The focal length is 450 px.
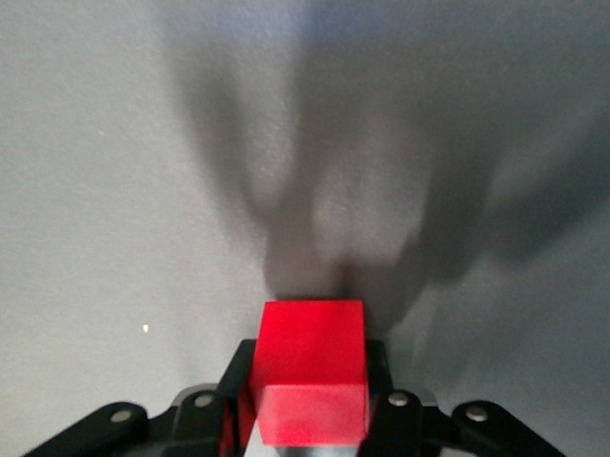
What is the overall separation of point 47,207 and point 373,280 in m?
0.11

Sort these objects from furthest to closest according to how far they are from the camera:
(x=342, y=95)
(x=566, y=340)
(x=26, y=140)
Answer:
(x=566, y=340)
(x=26, y=140)
(x=342, y=95)

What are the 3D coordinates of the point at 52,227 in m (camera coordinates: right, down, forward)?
(-0.088, 0.000, 0.160)

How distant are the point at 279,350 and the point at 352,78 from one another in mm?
82

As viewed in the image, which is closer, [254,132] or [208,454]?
[208,454]

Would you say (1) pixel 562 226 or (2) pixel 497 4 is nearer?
(2) pixel 497 4

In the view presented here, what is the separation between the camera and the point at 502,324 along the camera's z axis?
160mm

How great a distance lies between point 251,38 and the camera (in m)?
0.11

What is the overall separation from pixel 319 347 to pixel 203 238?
0.176 ft

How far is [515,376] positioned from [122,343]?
16.4cm

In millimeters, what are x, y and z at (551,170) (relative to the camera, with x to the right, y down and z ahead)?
(71, -17, 122)

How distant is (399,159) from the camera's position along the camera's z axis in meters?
0.13

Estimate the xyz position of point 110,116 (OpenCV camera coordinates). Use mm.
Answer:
(-56, -33, 131)

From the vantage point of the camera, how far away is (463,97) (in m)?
0.11

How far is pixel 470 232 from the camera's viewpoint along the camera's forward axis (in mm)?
138

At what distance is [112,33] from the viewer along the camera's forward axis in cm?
11.6

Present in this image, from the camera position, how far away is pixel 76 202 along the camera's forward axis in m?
0.15

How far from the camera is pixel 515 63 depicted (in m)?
0.11

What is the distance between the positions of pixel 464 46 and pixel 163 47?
3.03 inches

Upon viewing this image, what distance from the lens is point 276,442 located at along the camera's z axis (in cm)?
14.4

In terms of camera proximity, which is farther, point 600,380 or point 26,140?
point 600,380

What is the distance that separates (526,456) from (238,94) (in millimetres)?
111

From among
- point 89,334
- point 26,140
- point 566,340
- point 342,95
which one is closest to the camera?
point 342,95
